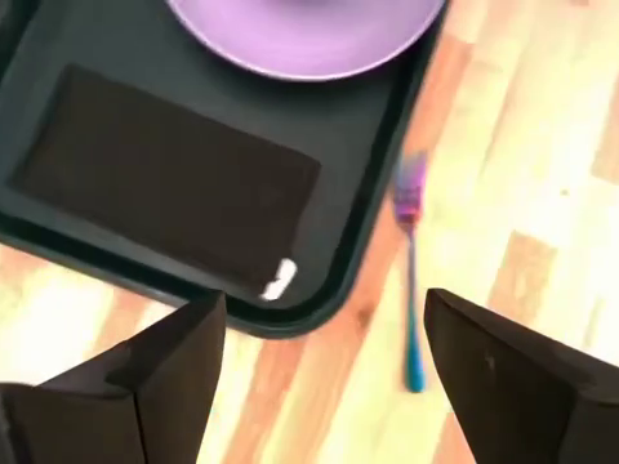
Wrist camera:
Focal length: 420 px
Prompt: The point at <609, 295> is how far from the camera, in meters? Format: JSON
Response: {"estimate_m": 0.374}

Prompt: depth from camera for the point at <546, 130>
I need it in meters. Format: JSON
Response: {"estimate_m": 0.383}

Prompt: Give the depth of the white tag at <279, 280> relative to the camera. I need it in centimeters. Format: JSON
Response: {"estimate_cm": 34.0}

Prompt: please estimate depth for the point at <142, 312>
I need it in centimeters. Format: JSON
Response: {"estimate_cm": 33.1}

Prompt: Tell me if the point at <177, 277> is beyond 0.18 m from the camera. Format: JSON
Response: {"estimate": true}

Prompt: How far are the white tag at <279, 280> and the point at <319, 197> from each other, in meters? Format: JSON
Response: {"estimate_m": 0.077}

